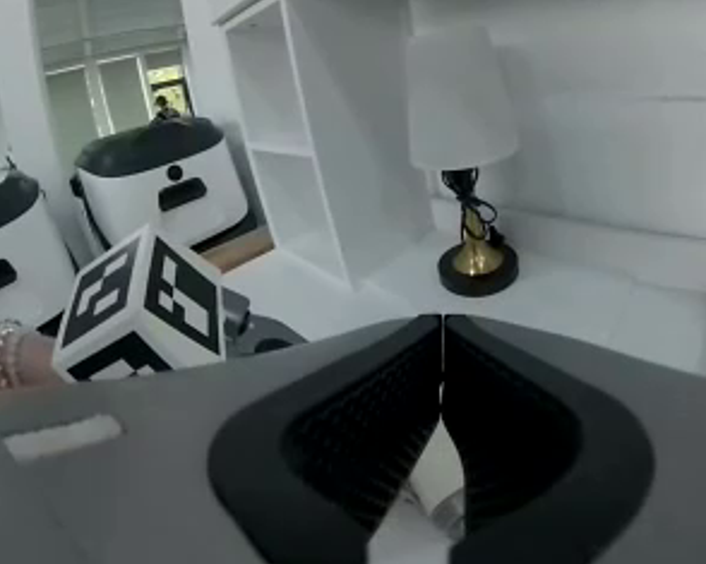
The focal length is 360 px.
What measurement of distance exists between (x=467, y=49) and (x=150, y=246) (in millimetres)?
379

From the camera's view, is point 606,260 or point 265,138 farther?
point 265,138

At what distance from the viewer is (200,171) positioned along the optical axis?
1242 millimetres

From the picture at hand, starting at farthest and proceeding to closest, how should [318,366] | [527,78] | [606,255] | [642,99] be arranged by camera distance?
[606,255], [527,78], [642,99], [318,366]

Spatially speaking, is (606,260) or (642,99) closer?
(642,99)

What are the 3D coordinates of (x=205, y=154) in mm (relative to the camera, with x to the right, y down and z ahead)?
(-535, -409, 1244)

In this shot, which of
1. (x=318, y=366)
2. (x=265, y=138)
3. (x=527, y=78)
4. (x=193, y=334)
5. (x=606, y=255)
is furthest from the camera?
(x=265, y=138)

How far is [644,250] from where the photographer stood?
425 mm

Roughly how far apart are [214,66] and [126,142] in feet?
1.71

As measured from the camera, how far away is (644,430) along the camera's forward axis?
56 millimetres

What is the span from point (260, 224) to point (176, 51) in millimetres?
3745

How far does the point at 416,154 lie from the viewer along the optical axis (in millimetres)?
459

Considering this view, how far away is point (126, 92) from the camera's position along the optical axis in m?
3.68

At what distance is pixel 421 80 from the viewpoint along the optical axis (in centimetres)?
39.3

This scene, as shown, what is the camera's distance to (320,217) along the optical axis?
0.87 meters

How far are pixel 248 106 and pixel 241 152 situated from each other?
2.616ft

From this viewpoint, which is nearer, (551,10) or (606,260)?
(551,10)

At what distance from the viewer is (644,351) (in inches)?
14.59

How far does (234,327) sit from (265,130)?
0.60 m

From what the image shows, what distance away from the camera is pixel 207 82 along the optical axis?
1.50m

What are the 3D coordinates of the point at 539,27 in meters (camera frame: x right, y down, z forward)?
(0.252, -0.344, 0.373)

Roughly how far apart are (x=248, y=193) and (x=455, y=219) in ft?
3.33

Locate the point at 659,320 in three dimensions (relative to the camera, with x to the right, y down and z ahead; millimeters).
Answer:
(386, 83, 391)
